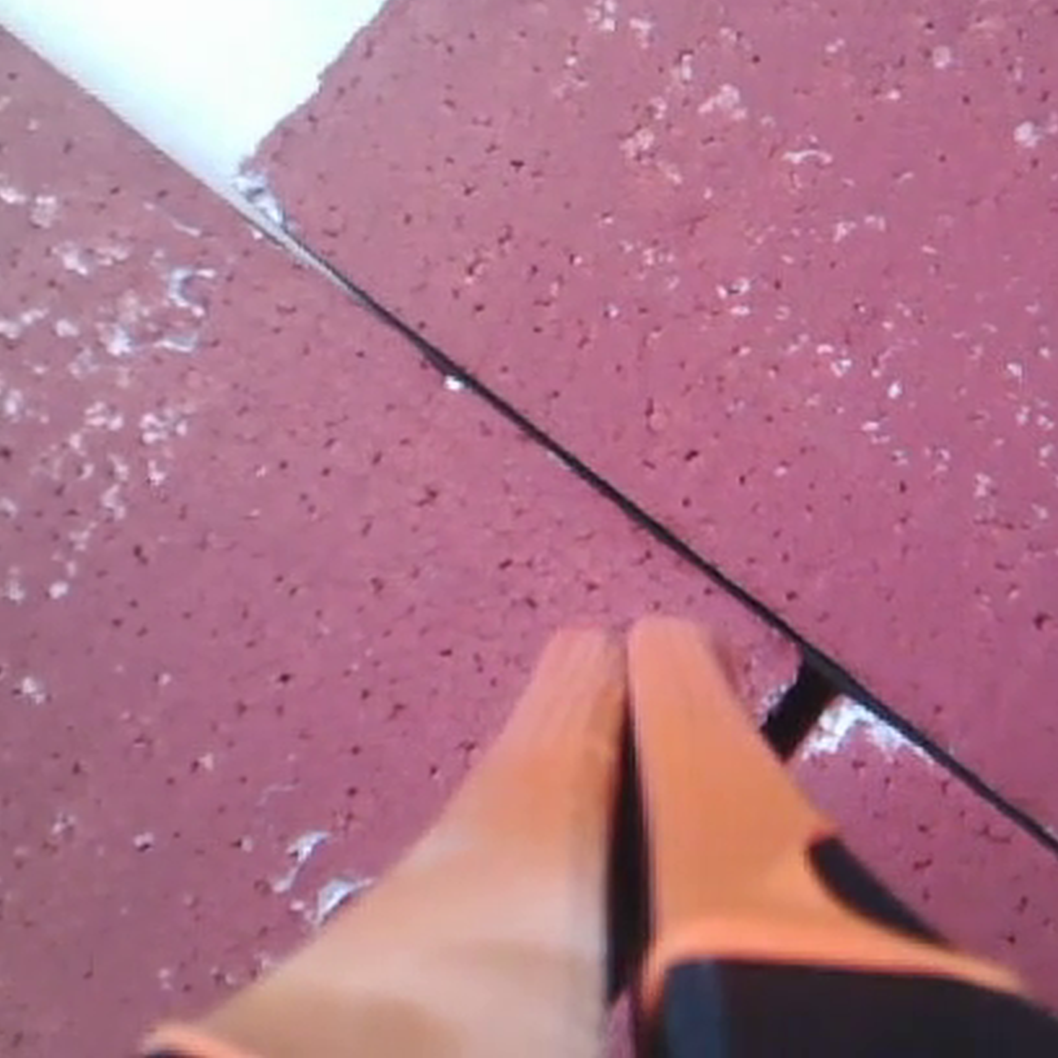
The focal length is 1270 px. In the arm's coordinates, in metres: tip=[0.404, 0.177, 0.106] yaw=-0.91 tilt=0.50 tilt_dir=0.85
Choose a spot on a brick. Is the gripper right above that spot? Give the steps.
Brick: pixel (997, 317)
Spot straight below the gripper: (677, 656)
Error right in the picture ≈ 0.050 m
Error up in the picture ≈ 0.053 m
Picture right, in the arm's axes = (cos(yaw), sin(yaw)) = (cos(-0.91), sin(-0.91)) = (0.614, -0.790)
Picture up, in the arm's axes = (-sin(yaw), cos(yaw)) = (0.790, 0.614)
Move = error right × picture right + error up × picture up = 0.050 × (0.614, -0.790) + 0.053 × (0.790, 0.614) = (0.073, -0.007) m
Target = tip + move = (0.404, 0.177) + (0.073, -0.007) = (0.477, 0.170) m
Distance to move = √(0.073² + (-0.007)²) = 0.073 m
Lined up (within 0.02 m)? 0.073 ≥ 0.02, so no
